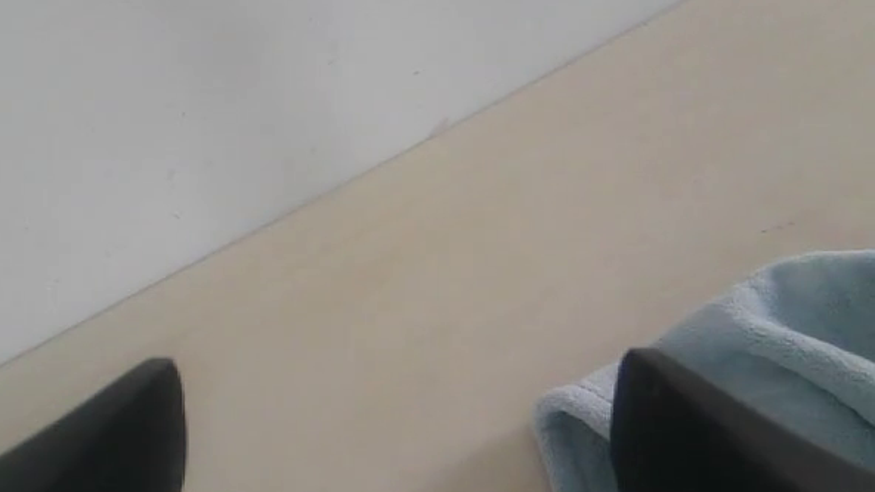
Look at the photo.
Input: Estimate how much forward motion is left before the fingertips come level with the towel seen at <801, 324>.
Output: Estimated 0.242 m.
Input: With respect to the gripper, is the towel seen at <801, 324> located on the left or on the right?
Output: Hmm, right.
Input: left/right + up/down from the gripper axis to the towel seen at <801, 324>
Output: Move the gripper 0.207 m right and 0.101 m down.
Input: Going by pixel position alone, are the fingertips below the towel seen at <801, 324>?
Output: Yes.
